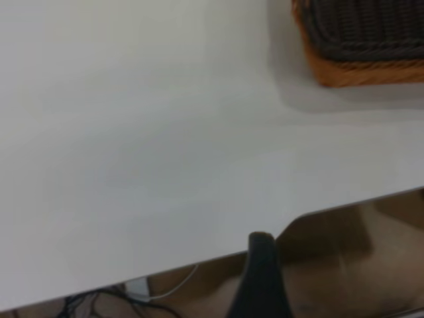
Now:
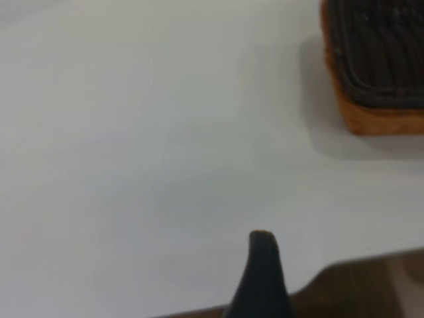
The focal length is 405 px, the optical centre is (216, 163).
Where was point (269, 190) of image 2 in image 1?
[239, 148]
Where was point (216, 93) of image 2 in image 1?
[181, 47]
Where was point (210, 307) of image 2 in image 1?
[186, 265]
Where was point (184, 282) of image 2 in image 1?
[160, 243]
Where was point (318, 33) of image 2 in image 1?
out of view
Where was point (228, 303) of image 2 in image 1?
[204, 260]
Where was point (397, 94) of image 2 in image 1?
[365, 48]
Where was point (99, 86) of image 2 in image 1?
[55, 43]
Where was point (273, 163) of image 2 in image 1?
[243, 120]
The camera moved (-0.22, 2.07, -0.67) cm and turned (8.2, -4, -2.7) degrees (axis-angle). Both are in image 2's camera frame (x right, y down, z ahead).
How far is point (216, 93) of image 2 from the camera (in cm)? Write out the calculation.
Same point in image 1: (181, 47)
Lens distortion: small
With the camera's turn undone = (181, 47) rotated by (-8.2, 4, 2.7) degrees = (214, 107)
Parallax in y = 107 - 93 = 14 px
Pixels from centre = 107 - 163 = -56 px
Depth = (focal length * move down - pixels from centre * move ahead) / parallax = (405 * 2.07 - (-56) * (-0.67)) / 14 = (838.35 - 37.52) / 14 = 800.83 / 14 = 57.2 cm
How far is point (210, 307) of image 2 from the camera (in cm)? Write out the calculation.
Same point in image 1: (186, 265)
Lens distortion: small
With the camera's turn undone = (186, 265) rotated by (-8.2, 4, 2.7) degrees = (207, 328)
Parallax in y = 328 - 307 = 21 px
Pixels from centre = 328 - 163 = 165 px
Depth = (focal length * move down - pixels from centre * move ahead) / parallax = (405 * 2.07 - 165 * (-0.67)) / 21 = (838.35 - (-110.55)) / 21 = 948.9 / 21 = 45.2 cm
